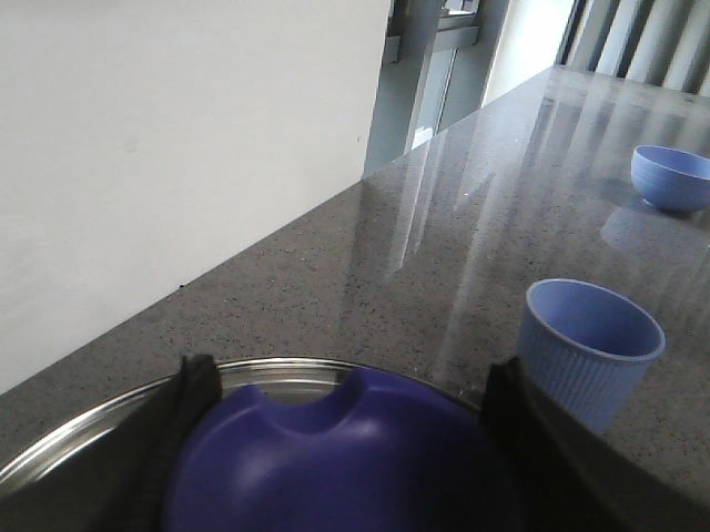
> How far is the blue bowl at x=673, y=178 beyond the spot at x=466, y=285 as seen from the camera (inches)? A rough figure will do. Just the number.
9
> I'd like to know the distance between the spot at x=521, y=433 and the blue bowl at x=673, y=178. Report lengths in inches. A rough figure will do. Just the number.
31
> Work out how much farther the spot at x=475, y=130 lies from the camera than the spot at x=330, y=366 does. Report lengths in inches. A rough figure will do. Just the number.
34
